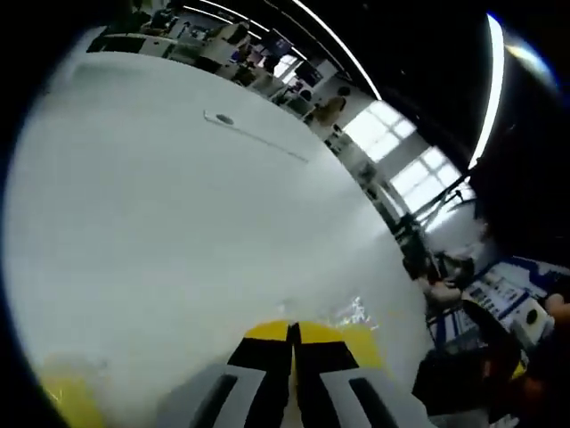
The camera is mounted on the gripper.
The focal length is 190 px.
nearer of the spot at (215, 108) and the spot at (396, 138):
the spot at (215, 108)
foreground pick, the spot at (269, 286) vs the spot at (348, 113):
the spot at (269, 286)
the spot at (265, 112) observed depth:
1.8 ft
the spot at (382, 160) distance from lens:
13.4 ft
